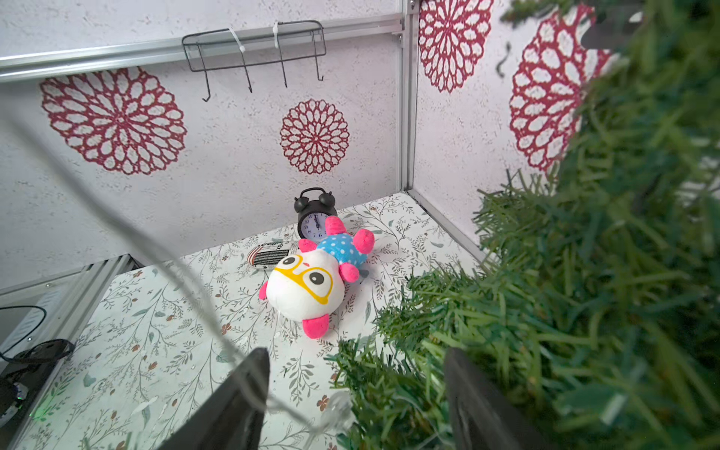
Prompt: tcp to the black alarm clock @ (313, 211) along the approach axis, how far
Tell me briefly.
Response: 40.9 centimetres in the pointing direction.

Prompt: tcp to the plush toy @ (303, 289) along the approach axis, how far
Tell me briefly.
Response: 22.6 centimetres in the pointing direction.

Prompt: Do you need to move left to be aligned with the plush toy @ (303, 289)? Yes or no?
Response: yes

Prompt: Which way must you shift to be aligned with the black alarm clock @ (313, 211): left or right? Tell me briefly.
Response: Left!

